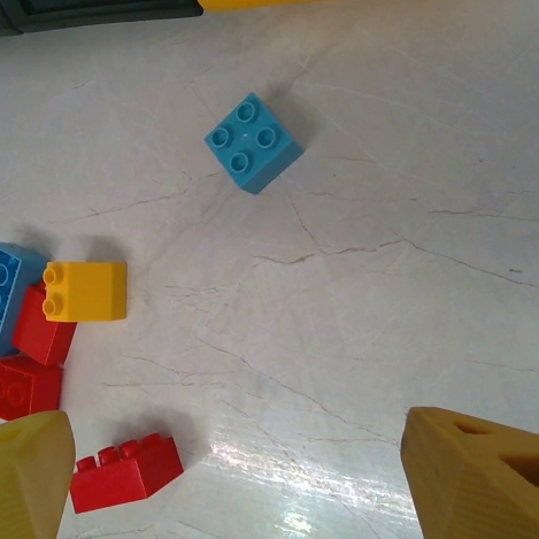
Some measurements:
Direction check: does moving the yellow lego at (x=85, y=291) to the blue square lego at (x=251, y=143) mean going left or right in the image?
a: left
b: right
b
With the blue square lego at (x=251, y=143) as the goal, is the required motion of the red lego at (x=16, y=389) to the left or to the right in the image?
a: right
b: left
a
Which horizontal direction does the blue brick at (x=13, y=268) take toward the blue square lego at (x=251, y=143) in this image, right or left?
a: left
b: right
b
